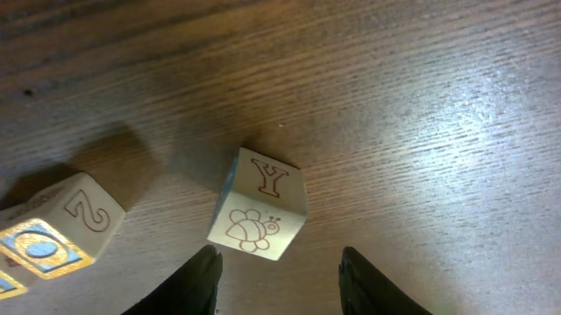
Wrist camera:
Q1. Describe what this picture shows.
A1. Pale toy blocks with printed letters and pictures sit on a surface, with two dark gripper fingertips at the bottom edge.

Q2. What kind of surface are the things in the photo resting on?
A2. They are on a brown wooden surface with visible grain.

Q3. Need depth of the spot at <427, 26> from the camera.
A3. 101 millimeters.

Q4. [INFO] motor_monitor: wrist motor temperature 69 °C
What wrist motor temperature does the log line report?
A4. 69 °C

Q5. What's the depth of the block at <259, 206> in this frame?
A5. 104 millimeters.

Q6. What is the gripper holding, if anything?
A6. Nothing, it looks empty.

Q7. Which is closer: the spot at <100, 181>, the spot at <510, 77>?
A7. The spot at <510, 77>.

